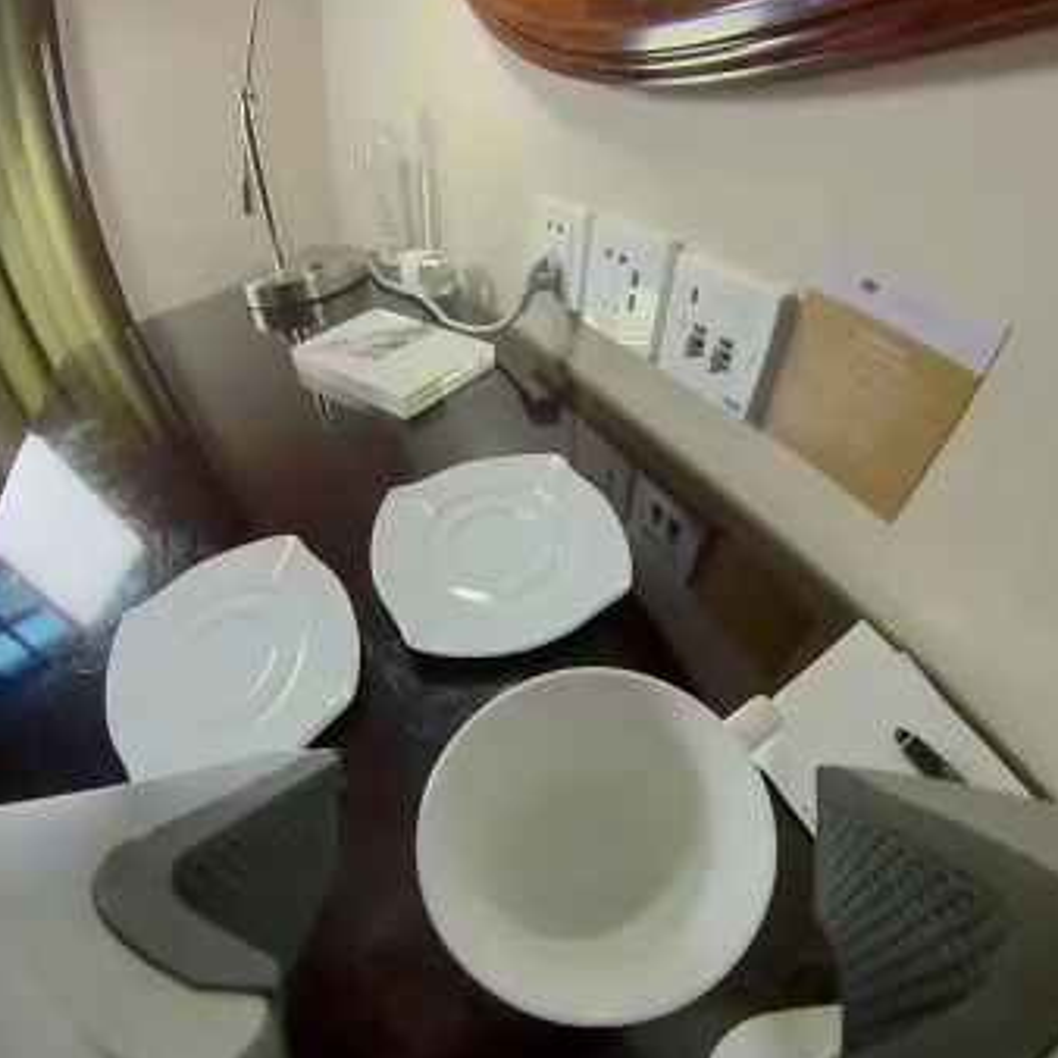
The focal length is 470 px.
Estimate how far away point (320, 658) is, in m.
0.207
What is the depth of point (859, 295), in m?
0.202
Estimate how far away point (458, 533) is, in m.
0.268
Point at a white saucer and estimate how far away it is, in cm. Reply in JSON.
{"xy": [499, 555], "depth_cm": 25.9}
